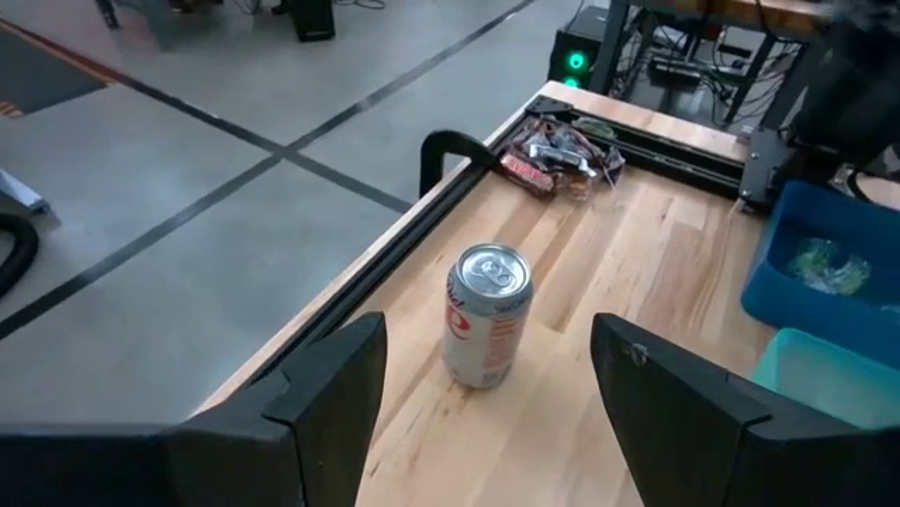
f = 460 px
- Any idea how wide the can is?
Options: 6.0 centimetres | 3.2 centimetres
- 6.0 centimetres
